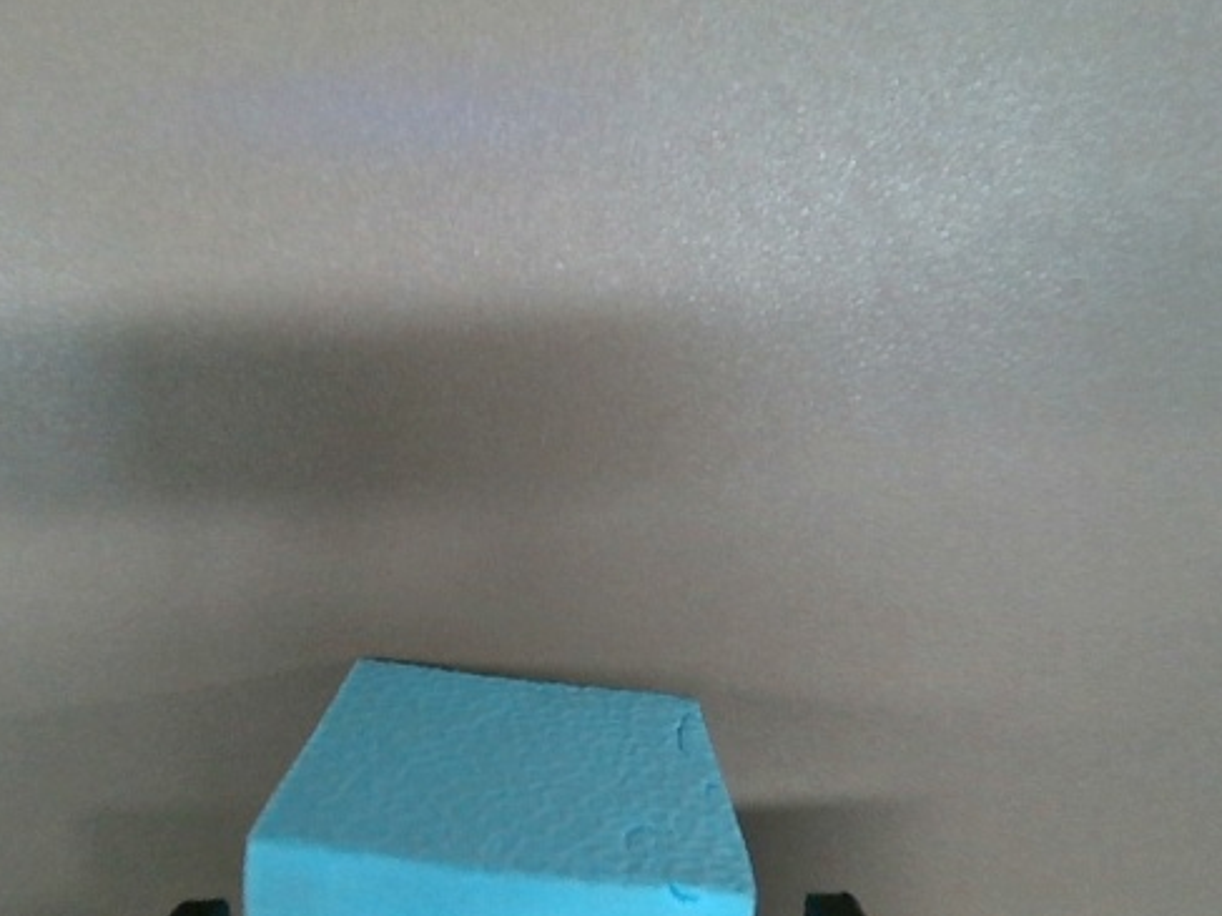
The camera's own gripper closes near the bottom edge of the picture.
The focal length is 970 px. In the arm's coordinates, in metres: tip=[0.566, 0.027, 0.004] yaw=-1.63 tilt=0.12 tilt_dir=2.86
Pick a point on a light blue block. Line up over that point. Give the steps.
Light blue block: pixel (498, 877)
Where the gripper would land: (521, 909)
Gap right in the image ≈ 0.002 m
Gap up in the image ≈ 0.035 m
Image right, in the arm's axes = (cos(yaw), sin(yaw)) = (cos(-1.63), sin(-1.63)) = (-0.059, -0.998)
Image up, in the arm's axes = (-sin(yaw), cos(yaw)) = (0.998, -0.059)
Move = gap right * image right + gap up * image up = 0.002 * (-0.059, -0.998) + 0.035 * (0.998, -0.059) = (0.035, -0.004) m
Target = tip + move = (0.566, 0.027) + (0.035, -0.004) = (0.601, 0.023) m
Distance to move = sqrt(0.035^2 + (-0.004)^2) = 0.035 m
Already lined up (within 0.02 m)? 0.035 >= 0.02, so no
